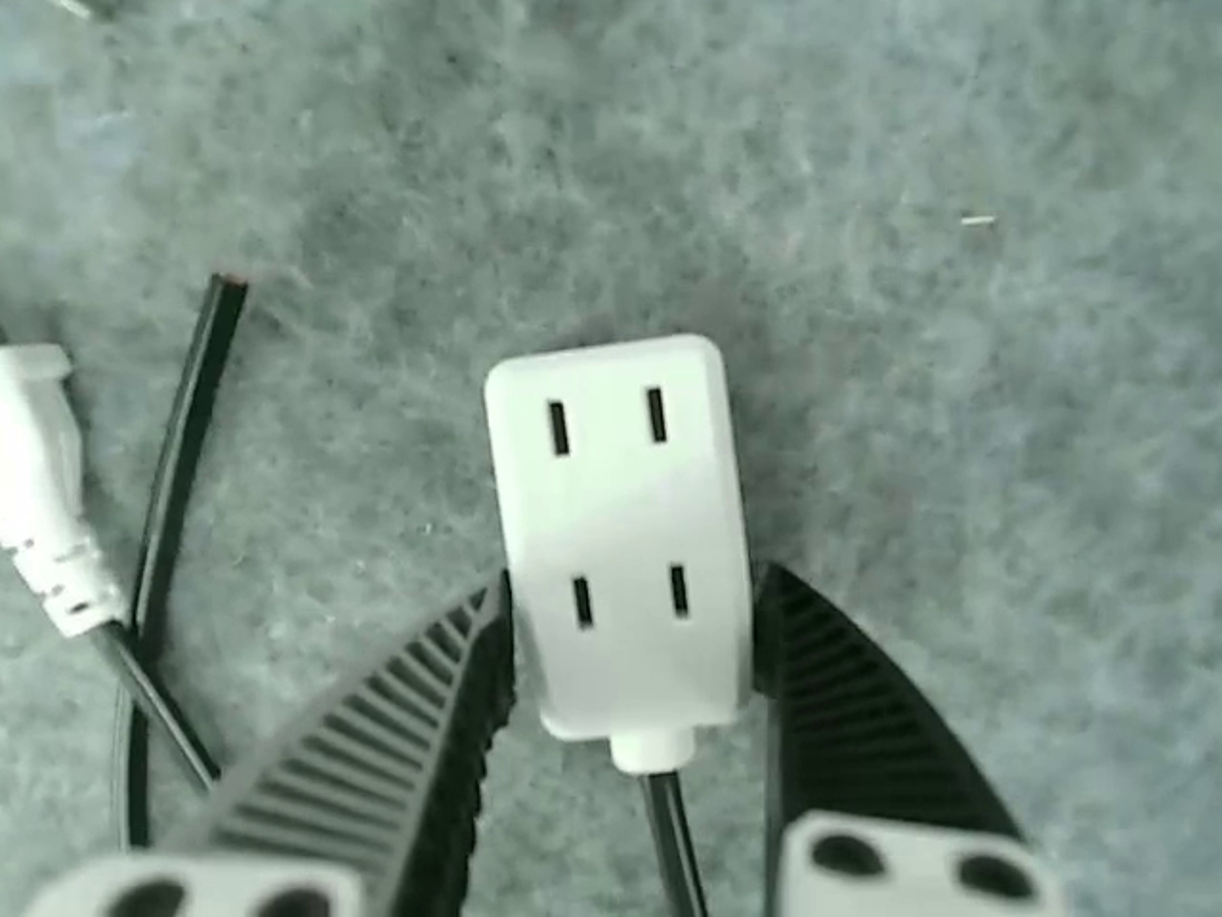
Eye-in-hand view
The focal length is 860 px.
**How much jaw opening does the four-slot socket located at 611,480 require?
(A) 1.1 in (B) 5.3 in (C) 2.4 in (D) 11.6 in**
(A) 1.1 in

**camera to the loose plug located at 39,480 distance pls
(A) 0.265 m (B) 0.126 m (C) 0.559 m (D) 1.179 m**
(B) 0.126 m

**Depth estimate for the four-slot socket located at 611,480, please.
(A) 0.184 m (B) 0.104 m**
(B) 0.104 m

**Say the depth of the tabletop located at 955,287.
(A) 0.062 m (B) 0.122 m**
(B) 0.122 m

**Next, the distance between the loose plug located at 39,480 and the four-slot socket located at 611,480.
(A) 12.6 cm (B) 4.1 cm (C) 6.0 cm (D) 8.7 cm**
(D) 8.7 cm

